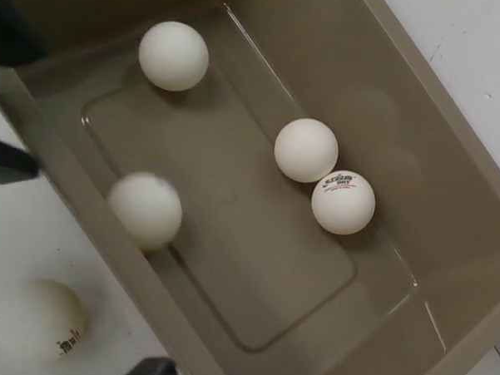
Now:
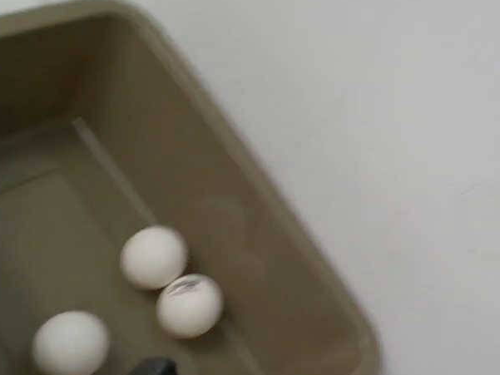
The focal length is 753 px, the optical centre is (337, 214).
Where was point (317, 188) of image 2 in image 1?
[485, 77]
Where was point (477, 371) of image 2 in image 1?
out of view
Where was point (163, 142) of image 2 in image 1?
[316, 26]
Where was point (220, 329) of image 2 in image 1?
[372, 228]
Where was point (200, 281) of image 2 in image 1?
[352, 177]
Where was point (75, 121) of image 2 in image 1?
[220, 6]
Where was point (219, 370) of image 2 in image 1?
[369, 270]
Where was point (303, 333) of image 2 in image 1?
[460, 236]
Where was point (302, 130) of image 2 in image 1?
[472, 10]
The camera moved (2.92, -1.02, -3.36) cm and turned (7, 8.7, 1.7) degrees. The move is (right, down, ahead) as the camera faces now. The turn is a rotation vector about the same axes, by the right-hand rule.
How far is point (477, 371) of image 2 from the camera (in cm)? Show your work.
Same point in image 1: out of view, so can't triangulate
Depth ~ 47.0 cm
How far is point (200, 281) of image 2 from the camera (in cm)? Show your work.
Same point in image 1: (352, 177)
Lens distortion: small
Corrected for the turn = (352, 177) rotated by (-7, -8.7, -1.7) degrees = (237, 271)
Disparity in x = 237 - 200 = 37 px
Pixels from centre = 237 - 337 = -100 px
Depth = (focal length * move right - pixels from centre * move ahead) / disparity = (753 * 2.92 - (-100) * (-3.36)) / 37 = (2198.76 - 336) / 37 = 1862.76 / 37 = 50.3 cm
